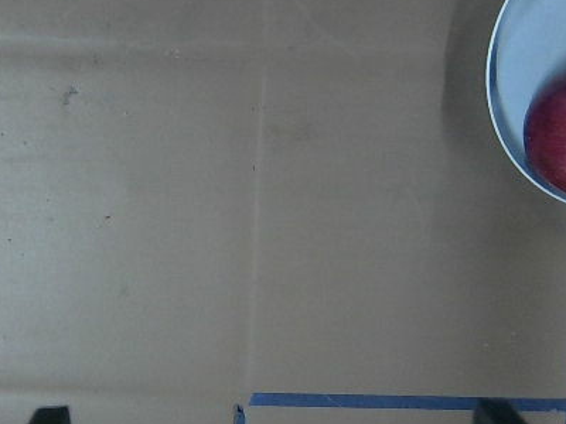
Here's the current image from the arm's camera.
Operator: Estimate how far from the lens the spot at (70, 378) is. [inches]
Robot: Approximately 17.5 in
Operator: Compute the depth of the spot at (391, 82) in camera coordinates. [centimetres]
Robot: Approximately 41.6 cm
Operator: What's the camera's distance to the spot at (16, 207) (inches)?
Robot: Approximately 16.2 in
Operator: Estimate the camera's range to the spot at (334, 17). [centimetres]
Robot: Approximately 40.2 cm
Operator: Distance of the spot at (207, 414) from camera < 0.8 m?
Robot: Yep
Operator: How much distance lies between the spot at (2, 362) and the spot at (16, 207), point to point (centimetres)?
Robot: Approximately 11.1 cm
